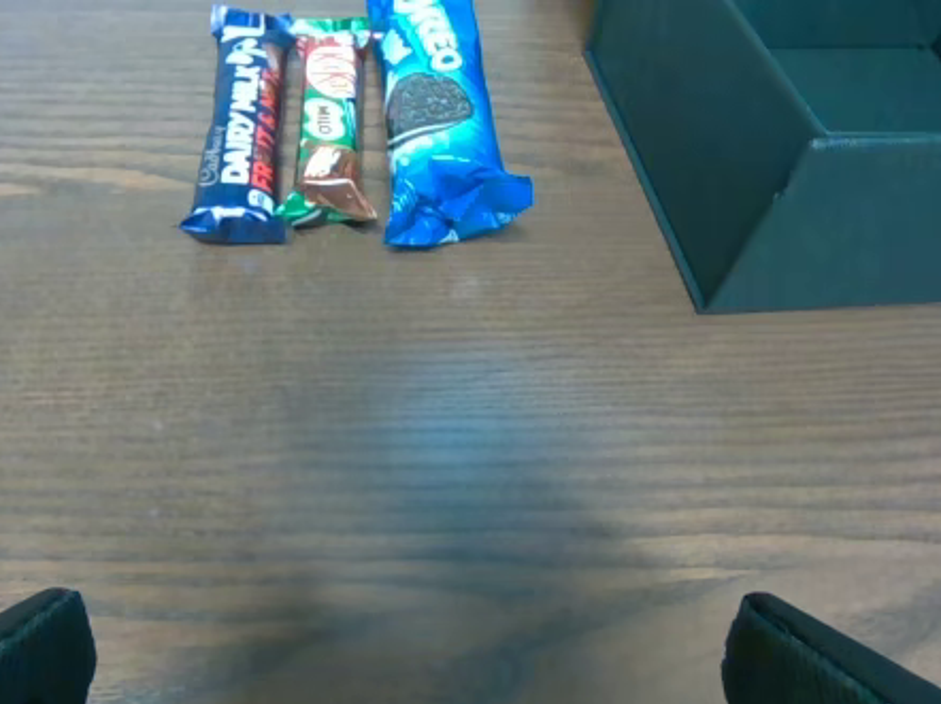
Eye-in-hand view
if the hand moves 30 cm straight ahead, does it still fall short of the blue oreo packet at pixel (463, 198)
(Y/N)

N

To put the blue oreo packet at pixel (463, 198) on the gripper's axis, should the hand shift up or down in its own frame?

up

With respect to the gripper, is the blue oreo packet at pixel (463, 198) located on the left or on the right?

right

